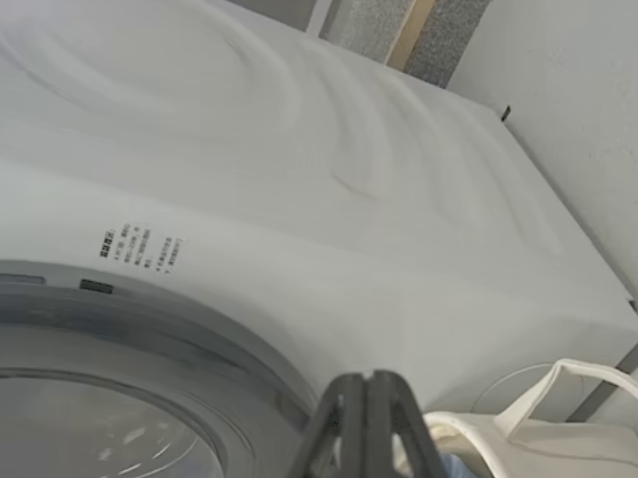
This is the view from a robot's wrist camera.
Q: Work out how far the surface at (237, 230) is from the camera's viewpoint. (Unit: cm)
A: 44 centimeters
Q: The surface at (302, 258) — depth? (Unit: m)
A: 0.46 meters
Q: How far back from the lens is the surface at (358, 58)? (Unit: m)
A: 0.80 meters
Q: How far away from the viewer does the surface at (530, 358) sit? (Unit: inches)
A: 22 inches
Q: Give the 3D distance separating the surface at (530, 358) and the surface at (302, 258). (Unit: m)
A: 0.24 meters
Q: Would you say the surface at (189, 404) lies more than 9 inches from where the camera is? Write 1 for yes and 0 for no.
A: 1
